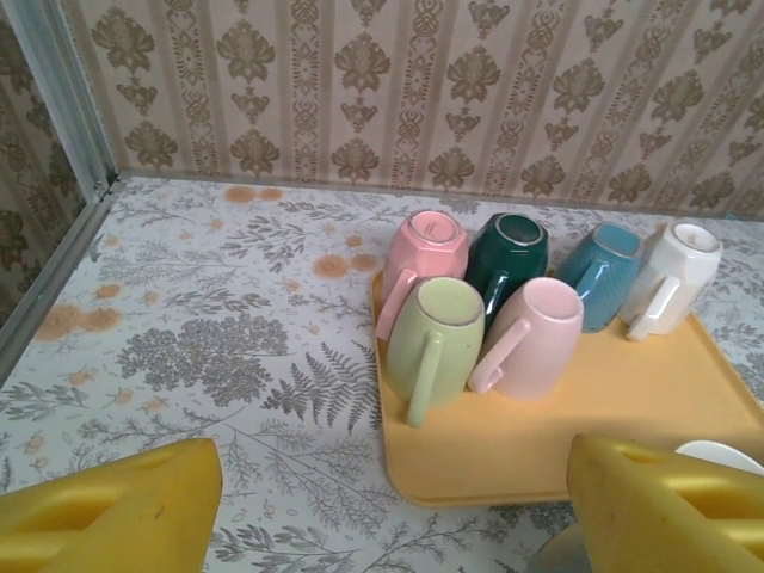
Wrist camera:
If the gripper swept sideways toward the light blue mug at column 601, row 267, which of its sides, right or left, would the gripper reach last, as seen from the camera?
Right.

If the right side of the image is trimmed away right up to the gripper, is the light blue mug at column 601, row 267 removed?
Yes.

